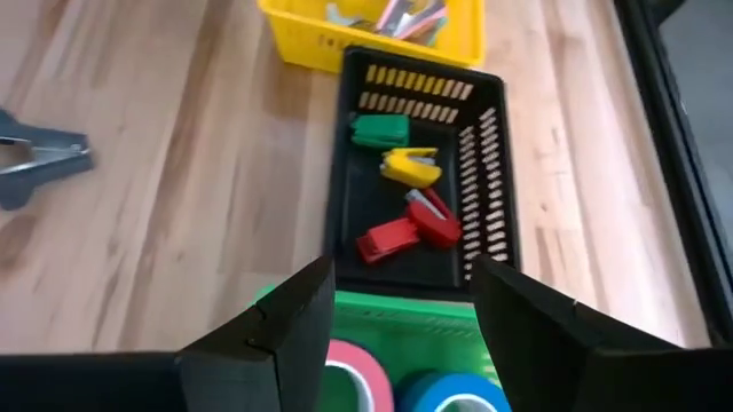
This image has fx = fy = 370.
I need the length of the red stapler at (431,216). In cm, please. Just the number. 4.5
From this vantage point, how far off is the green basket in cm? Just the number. 23.2
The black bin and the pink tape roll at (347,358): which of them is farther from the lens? black bin
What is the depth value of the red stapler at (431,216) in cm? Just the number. 24.4
